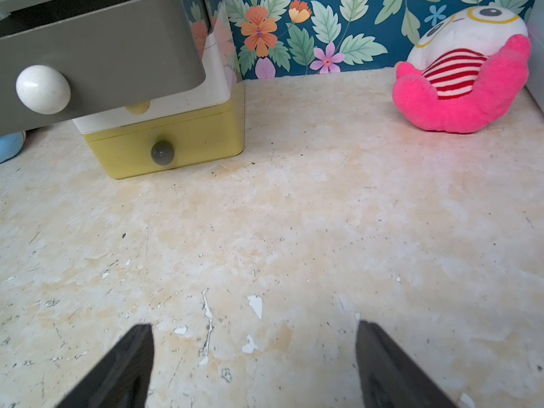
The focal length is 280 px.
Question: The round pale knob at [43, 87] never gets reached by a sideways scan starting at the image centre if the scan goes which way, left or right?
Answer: Right.

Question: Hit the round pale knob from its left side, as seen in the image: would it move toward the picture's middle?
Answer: Yes.

